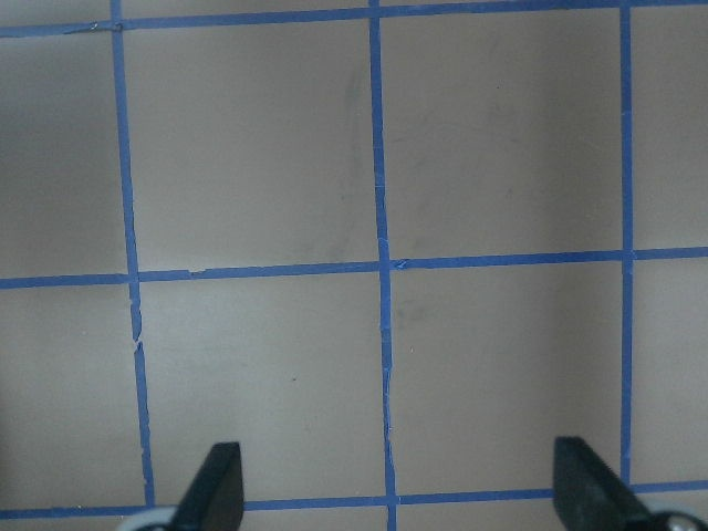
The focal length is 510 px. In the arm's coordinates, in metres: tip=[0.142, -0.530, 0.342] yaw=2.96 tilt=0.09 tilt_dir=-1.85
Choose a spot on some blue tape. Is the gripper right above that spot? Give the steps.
Blue tape: at (631, 235)
Where the gripper would land: (369, 319)
Offset right in the picture ≈ 0.256 m
Offset up in the picture ≈ 0.078 m
Picture right, in the arm's axes = (cos(yaw), sin(yaw)) = (cos(2.96), sin(2.96)) = (-0.984, 0.181)
Picture up, in the arm's axes = (-sin(yaw), cos(yaw)) = (-0.181, -0.984)
Move = offset right · picture right + offset up · picture up = 0.256 · (-0.984, 0.181) + 0.078 · (-0.181, -0.984) = (-0.266, -0.030) m
New position = tip + move = (0.142, -0.530) + (-0.266, -0.030) = (-0.124, -0.560) m
Length of the move = √((-0.266)² + (-0.030)²) = 0.268 m
Lined up (within 0.02 m)? 0.268 ≥ 0.02, so no
